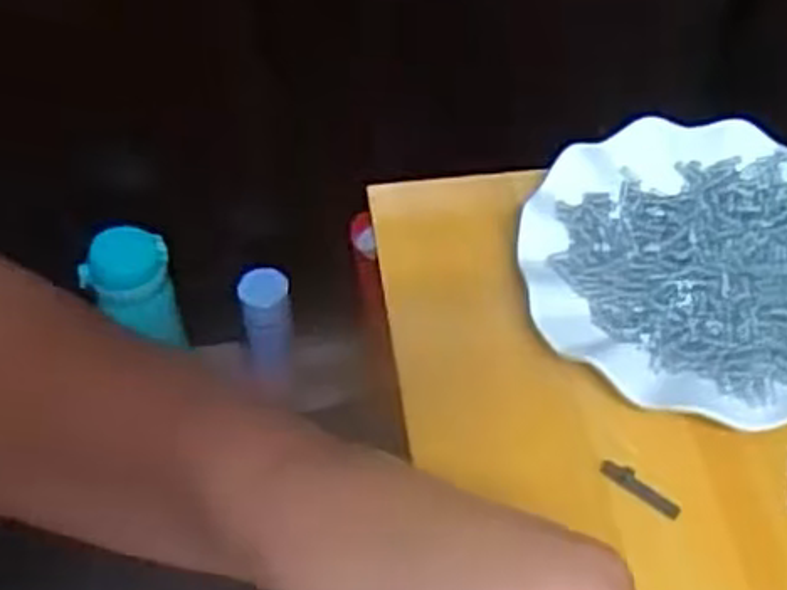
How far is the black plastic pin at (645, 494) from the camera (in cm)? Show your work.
Edge pixels: (600, 462), (680, 517)
Actual span ≈ 4.0 cm
Apparent span = √((680 − 600)² + (517 − 462)²) = 97 px
Focal length ≈ 1090 px
Depth = focal length × actual span / apparent span = 1090 × 4.0 / 97 = 44.9 cm
